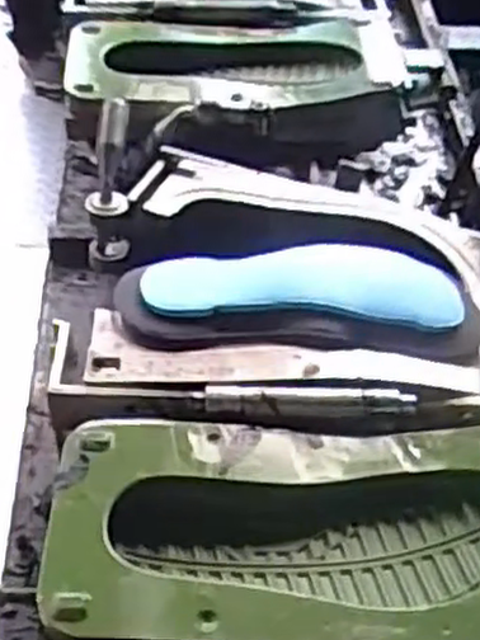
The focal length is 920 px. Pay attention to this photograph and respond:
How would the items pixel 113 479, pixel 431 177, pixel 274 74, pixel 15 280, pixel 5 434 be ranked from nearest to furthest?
pixel 113 479
pixel 274 74
pixel 431 177
pixel 5 434
pixel 15 280

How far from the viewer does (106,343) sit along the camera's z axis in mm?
698

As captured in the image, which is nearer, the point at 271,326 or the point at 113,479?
the point at 113,479

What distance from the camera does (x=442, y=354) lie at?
0.692m

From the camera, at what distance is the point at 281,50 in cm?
105.1

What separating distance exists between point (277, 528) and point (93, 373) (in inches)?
7.16

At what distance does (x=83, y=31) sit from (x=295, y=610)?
0.759 m

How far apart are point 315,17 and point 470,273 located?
1.435 feet

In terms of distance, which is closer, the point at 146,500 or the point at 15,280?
the point at 146,500

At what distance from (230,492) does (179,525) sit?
0.040m

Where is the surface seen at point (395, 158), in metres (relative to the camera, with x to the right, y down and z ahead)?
(0.190, -0.196, 1.150)

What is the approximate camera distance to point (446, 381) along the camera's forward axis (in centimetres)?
67.5

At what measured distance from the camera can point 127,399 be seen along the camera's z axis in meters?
0.666

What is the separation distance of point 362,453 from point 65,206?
57.5 cm

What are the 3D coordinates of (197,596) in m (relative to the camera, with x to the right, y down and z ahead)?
(-0.025, 0.163, 0.533)

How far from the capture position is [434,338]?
27.47 inches

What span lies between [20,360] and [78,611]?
4.368ft

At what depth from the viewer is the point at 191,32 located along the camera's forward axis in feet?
3.432

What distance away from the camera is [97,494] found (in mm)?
579

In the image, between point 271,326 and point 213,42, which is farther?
point 213,42

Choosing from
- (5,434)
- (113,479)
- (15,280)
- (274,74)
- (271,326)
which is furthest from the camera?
(15,280)

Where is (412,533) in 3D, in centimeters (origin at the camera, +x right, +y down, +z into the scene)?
(11.5, 14.2, 60.2)

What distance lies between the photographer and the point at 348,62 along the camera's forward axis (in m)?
1.033
